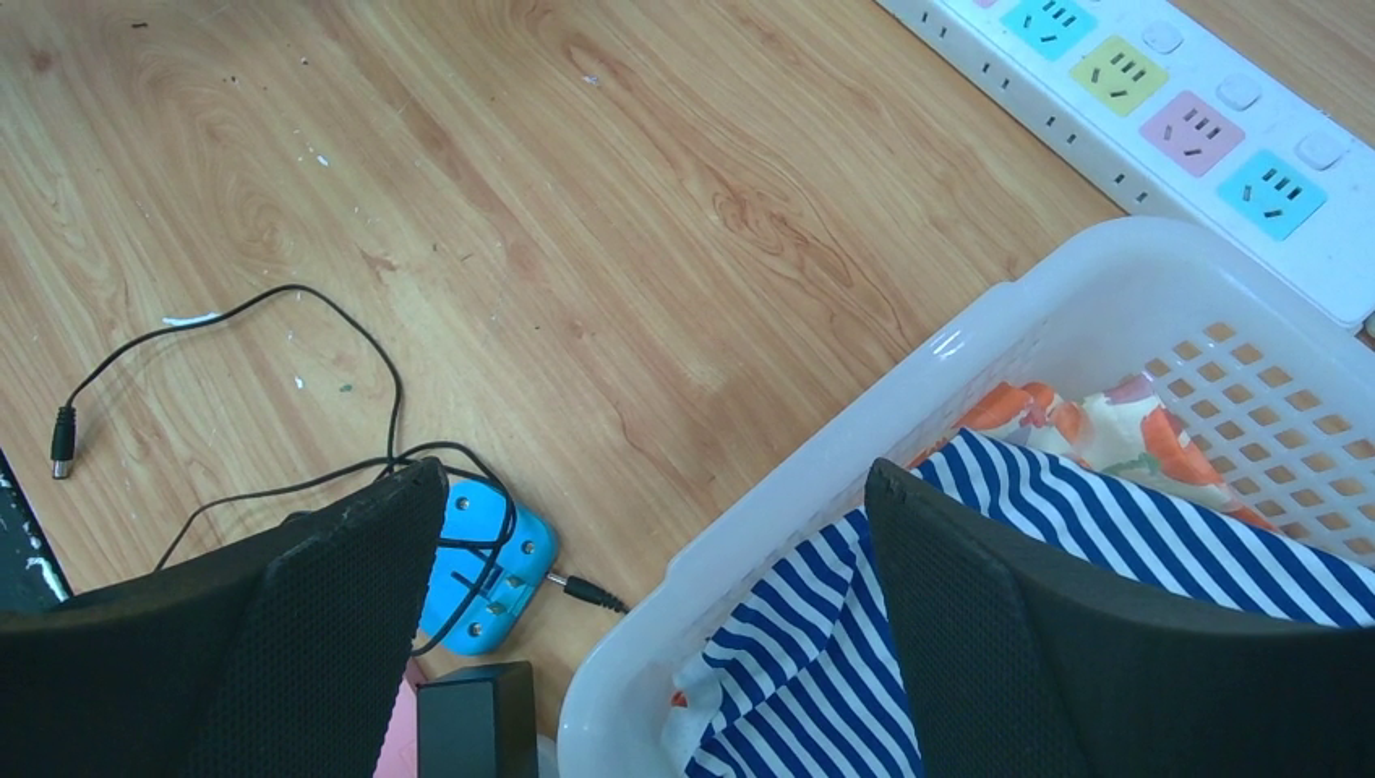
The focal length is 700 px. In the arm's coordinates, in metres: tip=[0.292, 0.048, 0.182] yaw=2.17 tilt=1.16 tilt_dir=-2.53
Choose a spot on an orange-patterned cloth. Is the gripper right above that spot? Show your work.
Orange-patterned cloth: pixel (1114, 430)
Spot straight below the gripper: (680, 539)
Offset right in the picture ≈ 0.160 m
Offset up in the picture ≈ 0.034 m
Picture right, in the arm's axes = (cos(yaw), sin(yaw)) = (cos(2.17), sin(2.17)) = (-0.564, 0.826)
Picture up, in the arm's axes = (-sin(yaw), cos(yaw)) = (-0.826, -0.564)
Move = offset right × picture right + offset up × picture up = 0.160 × (-0.564, 0.826) + 0.034 × (-0.826, -0.564) = (-0.118, 0.113) m
Goal = tip + move = (0.292, 0.048) + (-0.118, 0.113) = (0.174, 0.161) m
Length of the move = √((-0.118)² + 0.113²) = 0.163 m
Lined up (within 0.02 m)? 0.163 ≥ 0.02, so no
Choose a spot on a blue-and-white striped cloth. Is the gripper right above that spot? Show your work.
Blue-and-white striped cloth: pixel (795, 712)
Spot straight below the gripper: (680, 539)
Offset right in the picture ≈ 0.041 m
Offset up in the picture ≈ -0.062 m
Picture right, in the arm's axes = (cos(yaw), sin(yaw)) = (cos(2.17), sin(2.17)) = (-0.564, 0.826)
Picture up, in the arm's axes = (-sin(yaw), cos(yaw)) = (-0.826, -0.564)
Move = offset right × picture right + offset up × picture up = 0.041 × (-0.564, 0.826) + (-0.062) × (-0.826, -0.564) = (0.028, 0.069) m
Goal = tip + move = (0.292, 0.048) + (0.028, 0.069) = (0.320, 0.117) m
Length of the move = √(0.028² + 0.069²) = 0.074 m
Lined up (within 0.02 m)? 0.074 ≥ 0.02, so no
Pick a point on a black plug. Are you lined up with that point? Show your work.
Black plug: pixel (64, 430)
Spot straight below the gripper: (680, 539)
Offset right in the picture ≈ -0.297 m
Offset up in the picture ≈ 0.051 m
Picture right, in the arm's axes = (cos(yaw), sin(yaw)) = (cos(2.17), sin(2.17)) = (-0.564, 0.826)
Picture up, in the arm's axes = (-sin(yaw), cos(yaw)) = (-0.826, -0.564)
Move = offset right × picture right + offset up × picture up = -0.297 × (-0.564, 0.826) + 0.051 × (-0.826, -0.564) = (0.125, -0.274) m
Goal = tip + move = (0.292, 0.048) + (0.125, -0.274) = (0.417, -0.226) m
Length of the move = √(0.125² + (-0.274)²) = 0.301 m
Lined up (within 0.02 m)? 0.301 ≥ 0.02, so no
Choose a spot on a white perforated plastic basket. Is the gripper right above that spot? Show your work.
White perforated plastic basket: pixel (1148, 299)
Spot straight below the gripper: (680, 539)
Offset right in the picture ≈ 0.161 m
Offset up in the picture ≈ 0.071 m
Picture right, in the arm's axes = (cos(yaw), sin(yaw)) = (cos(2.17), sin(2.17)) = (-0.564, 0.826)
Picture up, in the arm's axes = (-sin(yaw), cos(yaw)) = (-0.826, -0.564)
Move = offset right × picture right + offset up × picture up = 0.161 × (-0.564, 0.826) + 0.071 × (-0.826, -0.564) = (-0.149, 0.093) m
Goal = tip + move = (0.292, 0.048) + (-0.149, 0.093) = (0.143, 0.141) m
Length of the move = √((-0.149)² + 0.093²) = 0.176 m
Lined up (within 0.02 m)? 0.176 ≥ 0.02, so no
